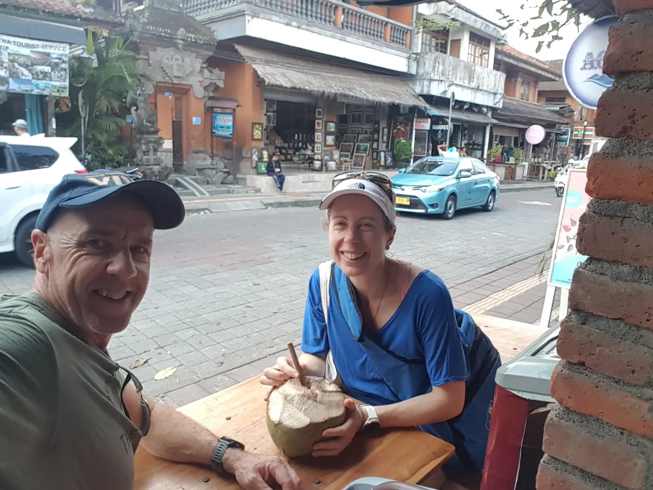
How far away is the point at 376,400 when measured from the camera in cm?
212

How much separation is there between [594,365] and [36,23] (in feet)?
41.7

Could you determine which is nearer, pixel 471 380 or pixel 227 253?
pixel 471 380

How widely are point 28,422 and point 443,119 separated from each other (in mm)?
21475

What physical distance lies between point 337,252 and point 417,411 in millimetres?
711

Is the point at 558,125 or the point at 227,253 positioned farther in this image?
the point at 558,125

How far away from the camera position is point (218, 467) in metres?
1.62

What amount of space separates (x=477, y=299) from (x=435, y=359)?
4.55 m

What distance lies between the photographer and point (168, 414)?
1.75 m

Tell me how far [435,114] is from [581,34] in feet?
54.2

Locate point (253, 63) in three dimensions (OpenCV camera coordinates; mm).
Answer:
(-2045, -5077, 13958)

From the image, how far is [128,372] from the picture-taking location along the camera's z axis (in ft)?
5.06

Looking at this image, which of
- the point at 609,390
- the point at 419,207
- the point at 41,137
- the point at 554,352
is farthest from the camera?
the point at 419,207

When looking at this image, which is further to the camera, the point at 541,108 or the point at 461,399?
the point at 541,108

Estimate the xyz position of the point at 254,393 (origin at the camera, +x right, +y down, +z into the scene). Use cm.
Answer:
(-31, 63, 213)

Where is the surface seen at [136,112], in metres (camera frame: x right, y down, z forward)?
(-4.77, -3.32, 12.59)

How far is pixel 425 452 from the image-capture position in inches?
69.1

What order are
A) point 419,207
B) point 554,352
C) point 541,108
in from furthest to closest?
1. point 541,108
2. point 419,207
3. point 554,352

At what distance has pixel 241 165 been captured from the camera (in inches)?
599

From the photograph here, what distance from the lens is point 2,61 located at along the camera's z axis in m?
10.3

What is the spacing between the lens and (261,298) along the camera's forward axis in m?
5.91

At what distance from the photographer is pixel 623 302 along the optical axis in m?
1.08

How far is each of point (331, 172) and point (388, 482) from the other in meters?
16.2
